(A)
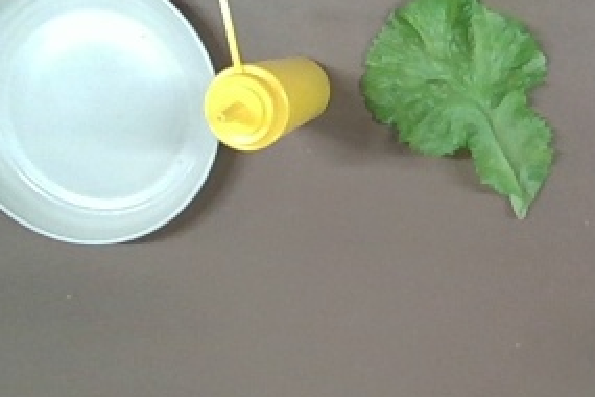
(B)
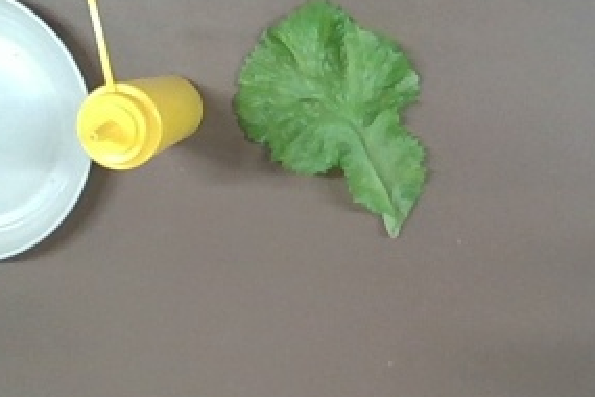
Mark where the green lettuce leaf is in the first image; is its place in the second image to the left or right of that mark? left
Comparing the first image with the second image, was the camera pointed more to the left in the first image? yes
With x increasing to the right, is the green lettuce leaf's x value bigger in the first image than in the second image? yes
